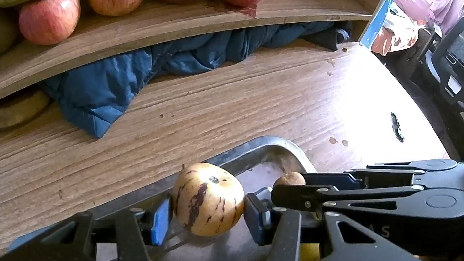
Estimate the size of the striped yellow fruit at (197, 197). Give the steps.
Real span ≈ 4.5 cm
Edge pixels: (173, 186), (240, 216)
Span in pixels = √((240 − 173)² + (216 − 186)²) = 73 px
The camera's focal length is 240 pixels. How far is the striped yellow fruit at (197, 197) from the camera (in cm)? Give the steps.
Distance from the camera = focal length × real span ÷ span in pixels = 240 × 4.5 ÷ 73 = 14.8 cm
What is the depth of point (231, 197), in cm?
14.1
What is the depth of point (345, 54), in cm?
34.9
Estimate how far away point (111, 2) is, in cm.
19.3
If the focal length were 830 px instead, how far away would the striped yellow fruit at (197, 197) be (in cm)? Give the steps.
Distance from the camera = focal length × real span ÷ span in pixels = 830 × 4.5 ÷ 73 = 51.2 cm
